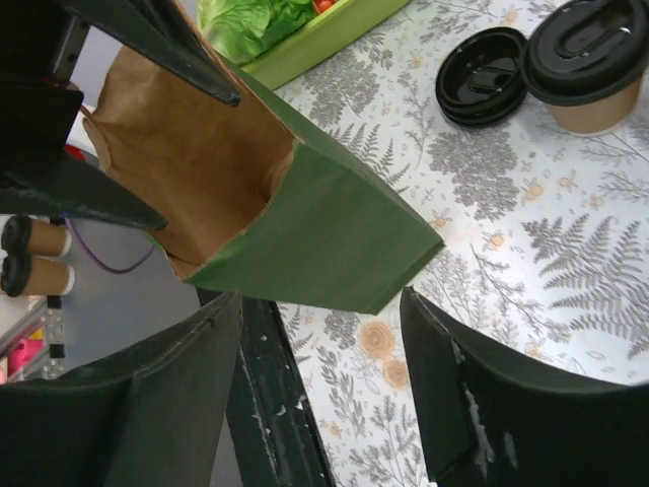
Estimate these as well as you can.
Seen from the camera, the spot at pixel column 93, row 297 lies at a depth of 0.762 m.
Seen from the camera, the spot at pixel column 90, row 176 lies at a depth of 0.226 m.
Seen from the camera, the spot at pixel column 296, row 451 lies at a depth of 0.464 m.
Seen from the camera, the spot at pixel column 515, row 94 lies at a depth of 0.376 m.
Seen from the camera, the spot at pixel column 452, row 182 lies at a depth of 0.429 m.
